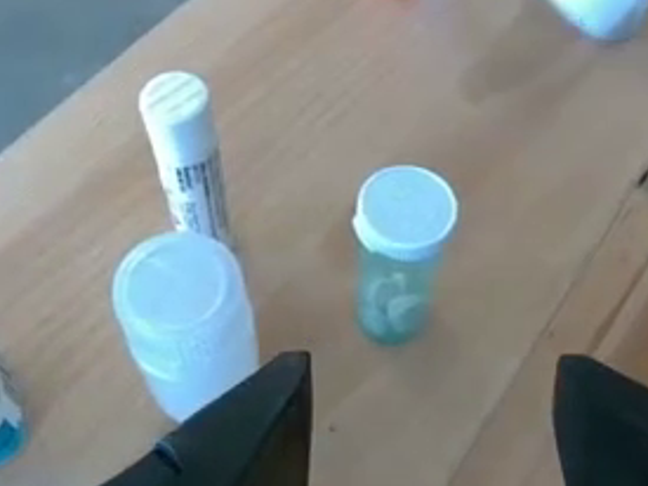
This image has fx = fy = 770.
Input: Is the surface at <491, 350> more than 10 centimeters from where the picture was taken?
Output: yes
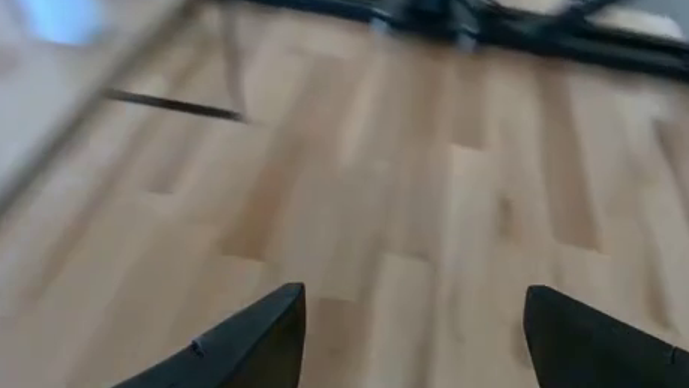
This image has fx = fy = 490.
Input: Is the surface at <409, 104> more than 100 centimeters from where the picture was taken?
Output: no
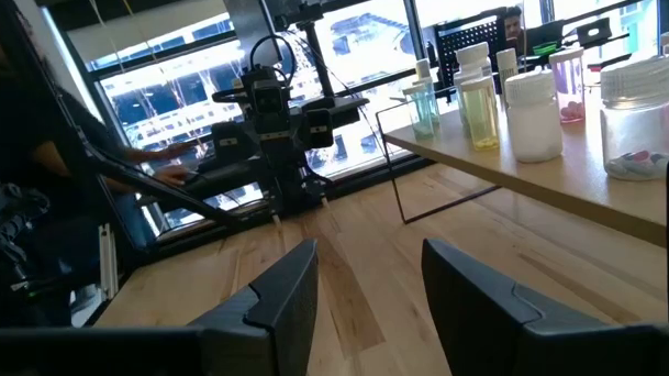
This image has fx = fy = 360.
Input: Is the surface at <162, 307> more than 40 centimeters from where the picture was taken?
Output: yes
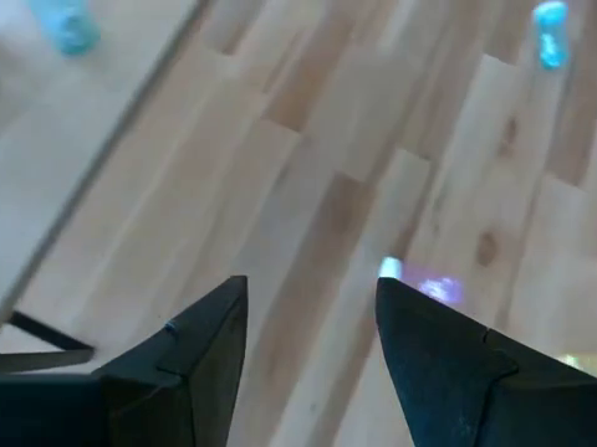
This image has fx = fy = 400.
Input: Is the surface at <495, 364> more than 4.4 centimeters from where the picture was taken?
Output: yes
